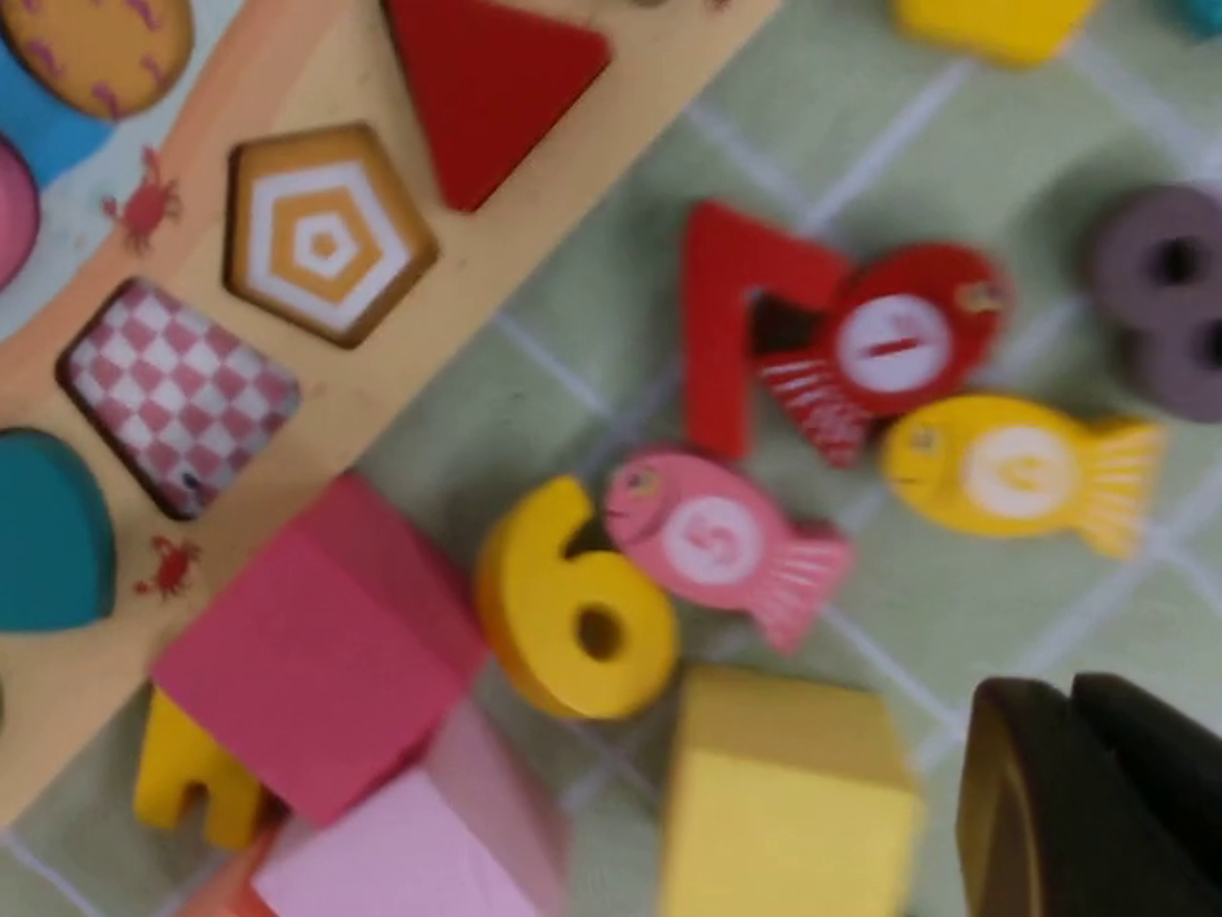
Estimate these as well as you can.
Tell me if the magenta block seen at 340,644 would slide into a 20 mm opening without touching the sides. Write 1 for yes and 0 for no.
0
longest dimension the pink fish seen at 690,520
Around 40 mm.
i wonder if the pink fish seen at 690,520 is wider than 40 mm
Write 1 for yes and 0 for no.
0
